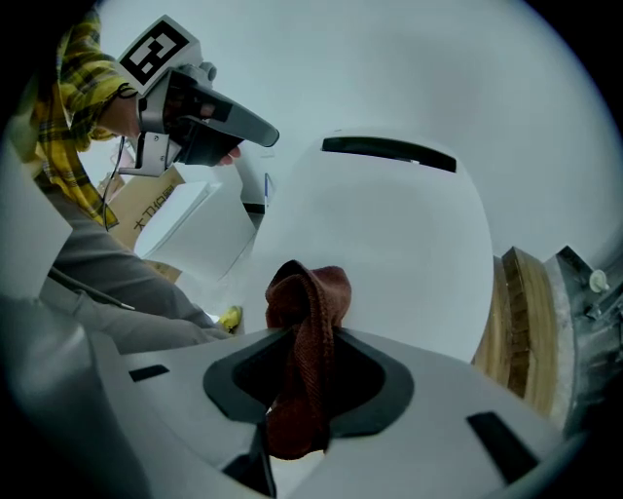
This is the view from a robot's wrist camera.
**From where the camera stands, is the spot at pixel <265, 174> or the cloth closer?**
The cloth.

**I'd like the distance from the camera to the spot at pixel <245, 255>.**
About 83.5 cm.

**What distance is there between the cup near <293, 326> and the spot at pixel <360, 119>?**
Not in this picture.

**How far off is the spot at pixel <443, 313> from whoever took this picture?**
About 12.7 cm.

